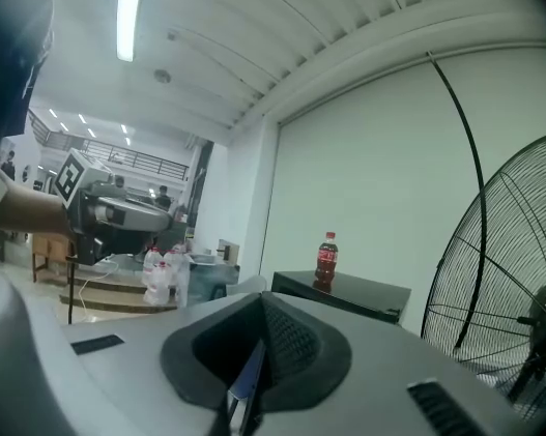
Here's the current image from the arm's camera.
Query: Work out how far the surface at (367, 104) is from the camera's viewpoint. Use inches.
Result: 38.9
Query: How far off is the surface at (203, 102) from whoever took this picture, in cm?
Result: 179.3
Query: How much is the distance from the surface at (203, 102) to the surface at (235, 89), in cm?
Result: 55.7
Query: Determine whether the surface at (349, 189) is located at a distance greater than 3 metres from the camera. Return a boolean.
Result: False
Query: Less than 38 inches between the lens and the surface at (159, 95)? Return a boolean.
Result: False
